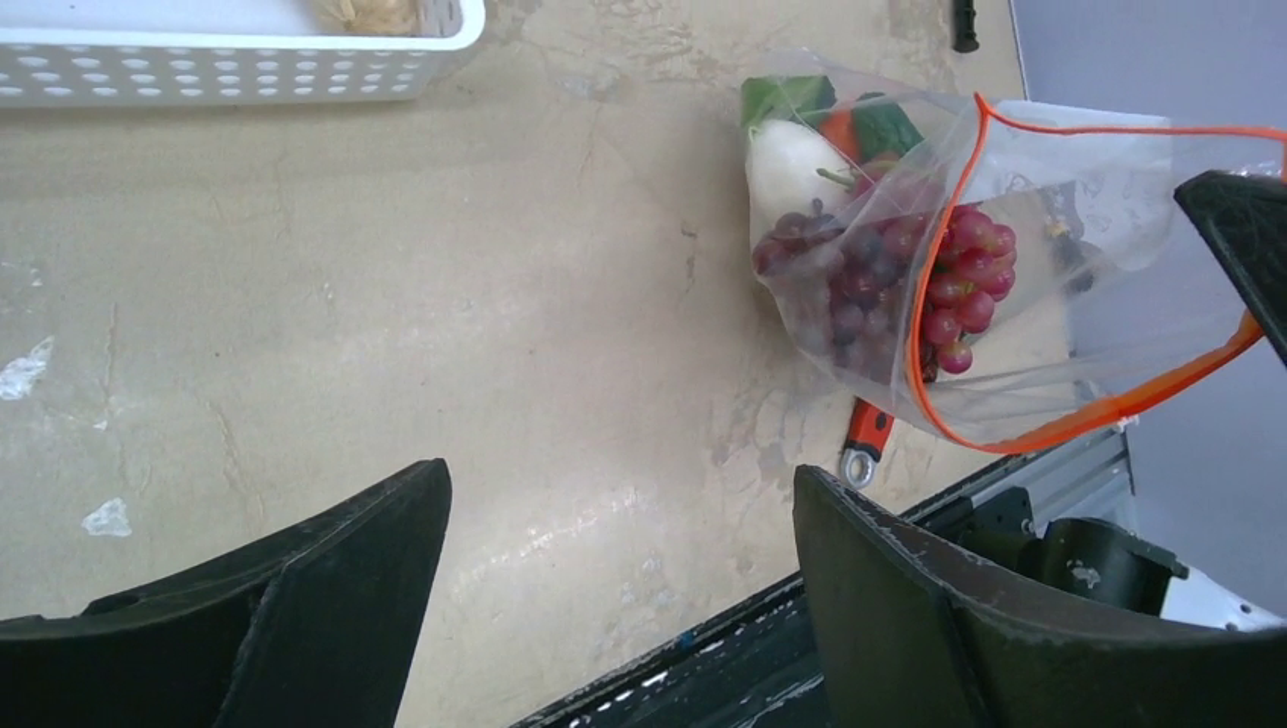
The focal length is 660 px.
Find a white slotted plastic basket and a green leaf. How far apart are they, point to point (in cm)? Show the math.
White slotted plastic basket: pixel (91, 52), depth ≈ 22.9 cm
Green leaf: pixel (779, 97), depth ≈ 39.3 cm
Difference in the image plane ≈ 27.9 cm
Depth difference = 39.3 - 22.9 = 16.4 cm
Straight-line distance = √(difference in the image plane² + depth difference²) = √(27.9² + 16.4²) = 32.4 cm
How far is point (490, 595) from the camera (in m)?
0.37
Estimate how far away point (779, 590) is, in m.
0.47
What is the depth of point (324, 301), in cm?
33.0
